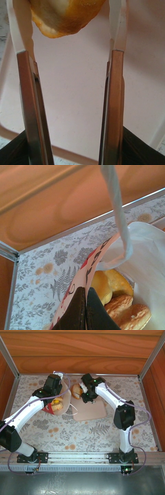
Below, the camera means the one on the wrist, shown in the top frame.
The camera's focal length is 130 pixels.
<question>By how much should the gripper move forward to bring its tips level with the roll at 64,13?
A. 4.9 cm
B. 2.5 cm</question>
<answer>A</answer>
